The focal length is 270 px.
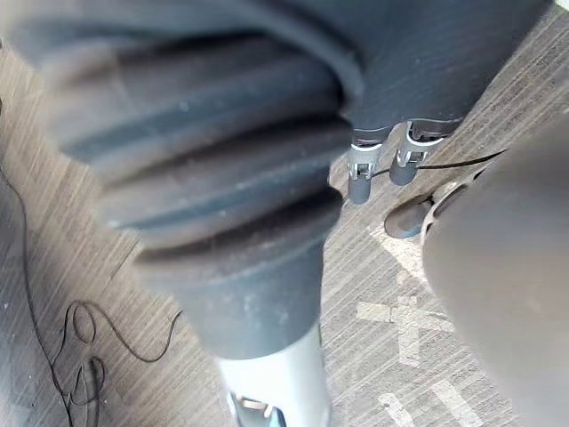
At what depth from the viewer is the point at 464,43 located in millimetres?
72

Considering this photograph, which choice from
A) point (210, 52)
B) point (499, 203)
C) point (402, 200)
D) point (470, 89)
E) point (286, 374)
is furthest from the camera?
point (402, 200)

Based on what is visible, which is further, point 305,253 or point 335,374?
point 335,374

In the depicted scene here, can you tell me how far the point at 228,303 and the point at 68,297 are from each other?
120.6 cm

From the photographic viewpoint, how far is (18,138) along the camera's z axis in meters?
0.948

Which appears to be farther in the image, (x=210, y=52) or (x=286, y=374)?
(x=286, y=374)

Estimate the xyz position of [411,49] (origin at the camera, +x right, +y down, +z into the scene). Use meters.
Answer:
(0.035, -0.045, 0.069)

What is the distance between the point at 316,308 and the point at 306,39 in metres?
0.059

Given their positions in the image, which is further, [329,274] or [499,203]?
[329,274]

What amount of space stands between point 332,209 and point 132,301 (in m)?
0.958

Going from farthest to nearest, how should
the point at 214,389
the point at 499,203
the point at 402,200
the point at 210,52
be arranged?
1. the point at 214,389
2. the point at 402,200
3. the point at 499,203
4. the point at 210,52

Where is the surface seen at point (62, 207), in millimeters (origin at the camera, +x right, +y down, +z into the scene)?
(-737, -58, 909)

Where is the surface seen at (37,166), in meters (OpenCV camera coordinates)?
(-0.844, -0.204, 0.927)

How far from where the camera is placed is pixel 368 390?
2.052 feet

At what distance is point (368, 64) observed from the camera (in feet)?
0.222

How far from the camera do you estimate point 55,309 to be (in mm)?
1005

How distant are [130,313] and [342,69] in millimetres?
997

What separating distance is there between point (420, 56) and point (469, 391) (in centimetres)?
70.6

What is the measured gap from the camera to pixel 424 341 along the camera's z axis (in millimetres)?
566

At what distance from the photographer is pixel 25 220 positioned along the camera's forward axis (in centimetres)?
99.7

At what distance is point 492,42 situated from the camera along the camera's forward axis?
75mm

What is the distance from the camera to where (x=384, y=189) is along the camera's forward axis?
21.51 inches

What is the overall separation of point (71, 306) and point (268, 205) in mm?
1220
